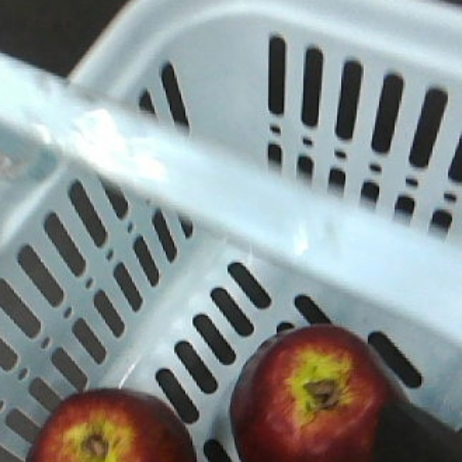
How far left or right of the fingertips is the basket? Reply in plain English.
The lateral offset of the basket from the gripper fingertips is 98 millimetres to the right.

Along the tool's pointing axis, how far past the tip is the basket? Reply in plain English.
Projected onto the approach axis, the distance from the fingertips to the basket comes to 200 millimetres.

